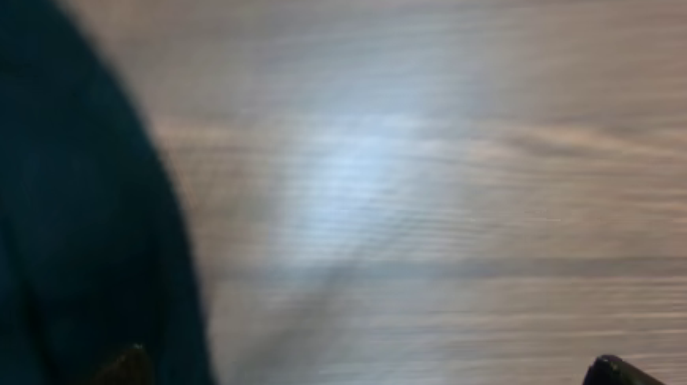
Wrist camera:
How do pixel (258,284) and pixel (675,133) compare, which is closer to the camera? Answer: pixel (258,284)
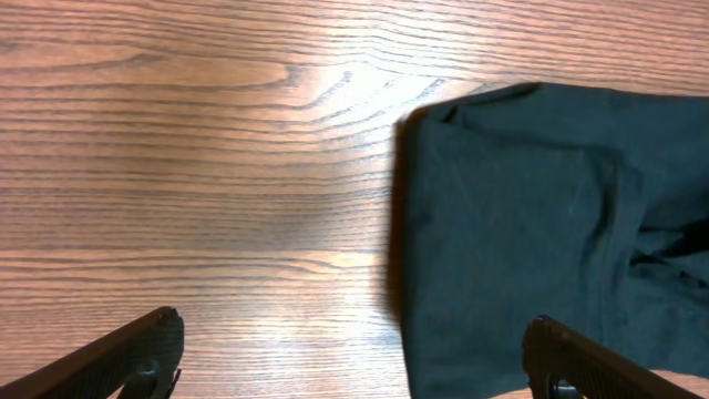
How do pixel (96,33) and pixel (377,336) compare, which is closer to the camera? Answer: pixel (96,33)
